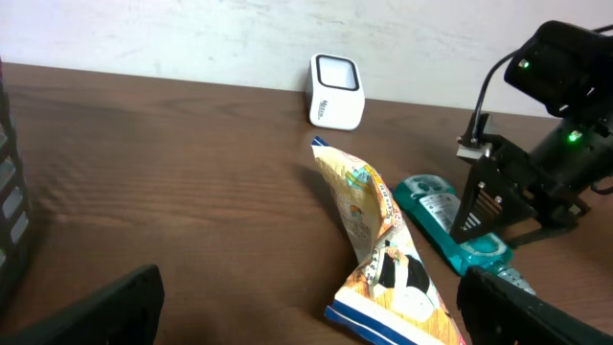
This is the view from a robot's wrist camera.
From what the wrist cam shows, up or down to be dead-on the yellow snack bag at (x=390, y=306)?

Down.

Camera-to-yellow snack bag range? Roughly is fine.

208mm.

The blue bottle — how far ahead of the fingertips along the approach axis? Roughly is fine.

239mm.

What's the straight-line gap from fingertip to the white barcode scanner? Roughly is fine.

430mm.

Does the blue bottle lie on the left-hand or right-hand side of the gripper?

Right.

